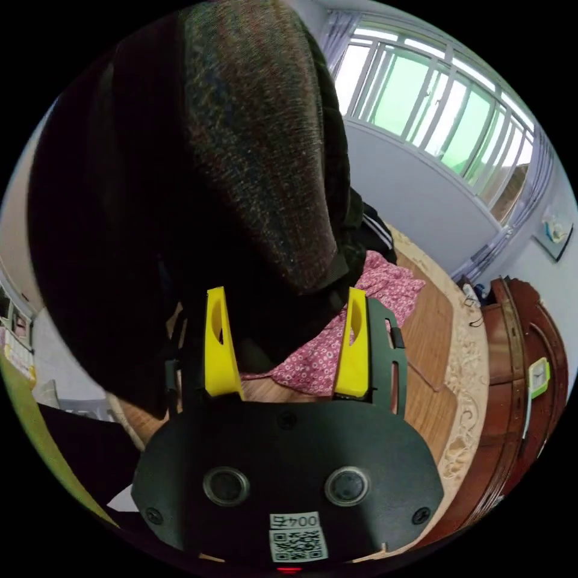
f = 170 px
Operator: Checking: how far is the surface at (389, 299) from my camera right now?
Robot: The surface at (389, 299) sits about 17.9 inches away.
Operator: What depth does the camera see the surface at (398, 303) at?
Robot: Around 17.5 inches.
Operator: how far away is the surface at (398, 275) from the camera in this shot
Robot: Roughly 20.6 inches from the viewpoint.
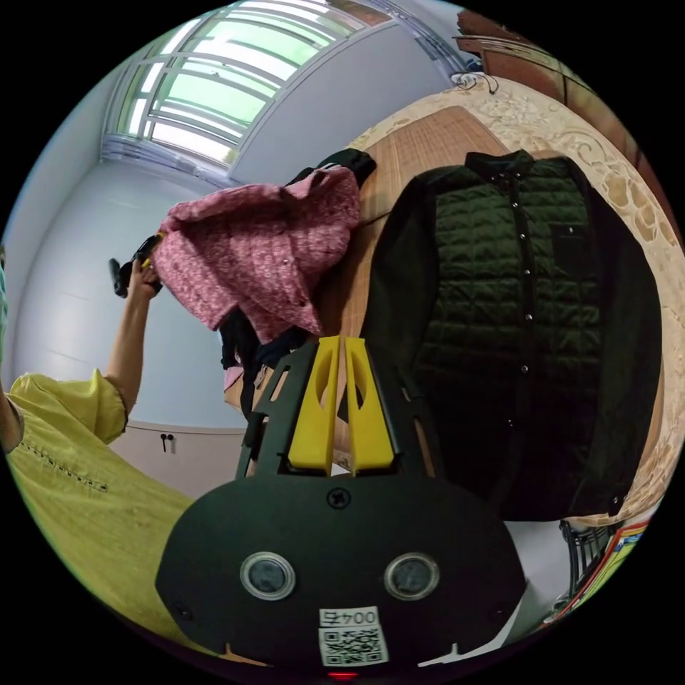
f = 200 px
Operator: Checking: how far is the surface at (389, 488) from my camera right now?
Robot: The surface at (389, 488) sits about 1.9 inches away.
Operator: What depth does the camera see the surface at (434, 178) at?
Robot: Around 14.1 inches.
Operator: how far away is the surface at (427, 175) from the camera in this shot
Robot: Roughly 14.1 inches from the viewpoint.
